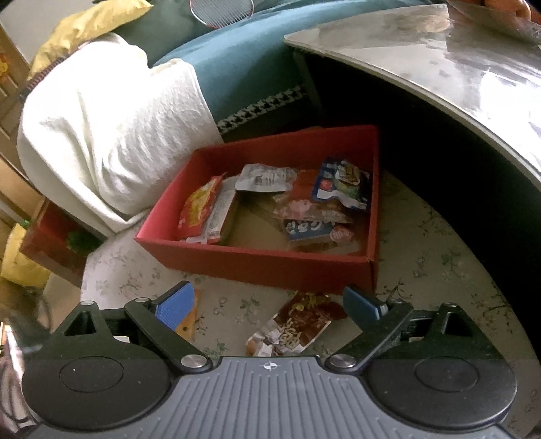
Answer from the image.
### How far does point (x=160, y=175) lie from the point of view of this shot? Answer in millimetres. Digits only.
371

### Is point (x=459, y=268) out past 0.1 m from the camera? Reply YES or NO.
YES

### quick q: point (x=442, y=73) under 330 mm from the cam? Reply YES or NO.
YES

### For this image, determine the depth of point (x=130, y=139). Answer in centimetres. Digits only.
33.2

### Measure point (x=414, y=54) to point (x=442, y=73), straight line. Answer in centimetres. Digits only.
4.7

